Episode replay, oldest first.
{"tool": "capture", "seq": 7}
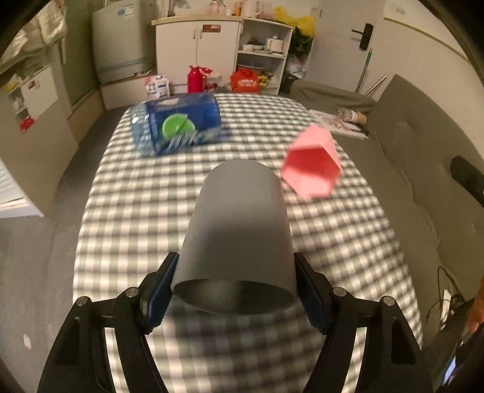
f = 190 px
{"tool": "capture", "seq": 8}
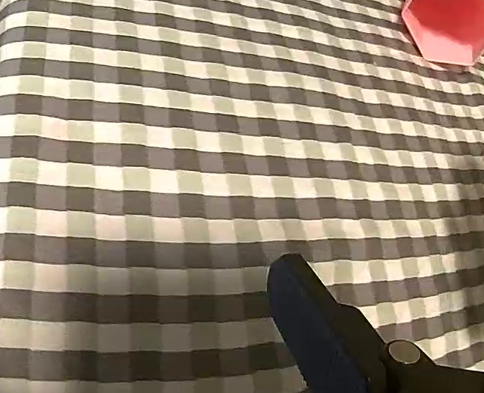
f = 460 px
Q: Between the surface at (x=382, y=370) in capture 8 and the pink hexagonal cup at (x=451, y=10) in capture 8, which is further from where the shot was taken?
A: The pink hexagonal cup at (x=451, y=10) in capture 8.
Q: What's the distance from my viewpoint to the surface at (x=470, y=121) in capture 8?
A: 27.7 cm.
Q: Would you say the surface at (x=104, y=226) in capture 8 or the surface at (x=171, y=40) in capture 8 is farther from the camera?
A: I'd go with the surface at (x=171, y=40) in capture 8.
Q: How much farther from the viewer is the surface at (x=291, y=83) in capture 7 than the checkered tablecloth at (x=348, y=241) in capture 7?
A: The gap is 148.4 cm.
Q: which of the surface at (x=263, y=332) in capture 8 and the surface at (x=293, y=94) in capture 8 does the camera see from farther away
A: Looks like the surface at (x=293, y=94) in capture 8.
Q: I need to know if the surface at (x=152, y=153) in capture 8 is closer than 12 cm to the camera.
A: no
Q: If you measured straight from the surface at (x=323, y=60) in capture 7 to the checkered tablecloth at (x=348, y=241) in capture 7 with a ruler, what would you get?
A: About 190.8 cm, straight-line.
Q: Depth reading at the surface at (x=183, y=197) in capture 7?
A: I'd estimate 19.1 cm.
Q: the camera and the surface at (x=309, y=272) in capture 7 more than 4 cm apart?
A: yes
